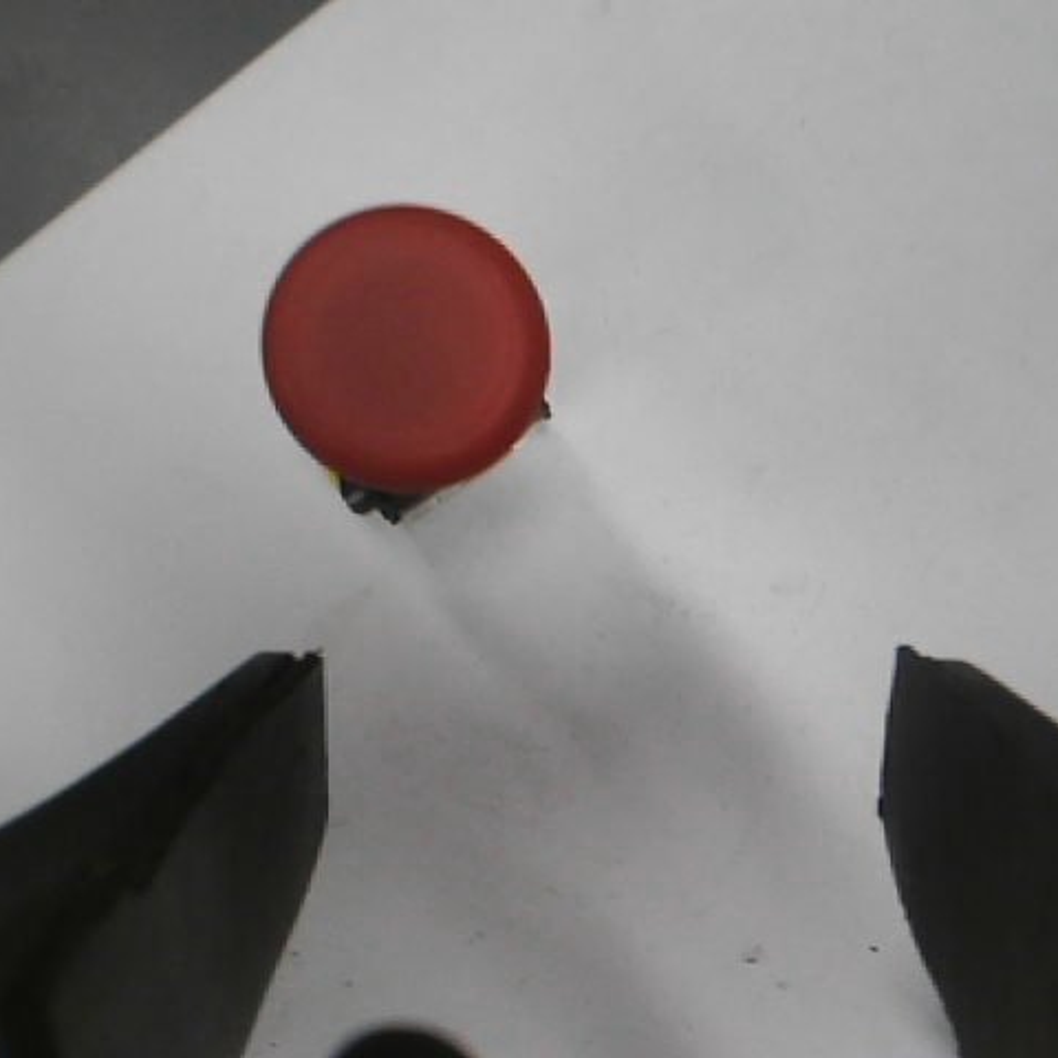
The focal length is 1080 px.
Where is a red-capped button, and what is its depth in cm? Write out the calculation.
Position in the image: (406, 342)
Edges: (342, 219), (470, 475)
Size in pixels = sqrt((470 - 342)^2 + (475 - 219)^2) = 286 px
Real size ≈ 3.8 cm
Distance from the camera = focal length * real size / size in pixels = 1080 * 3.8 / 286 = 14.3 cm
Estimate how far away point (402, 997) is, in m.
0.21
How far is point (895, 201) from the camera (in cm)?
23.4
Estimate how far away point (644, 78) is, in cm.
23.0
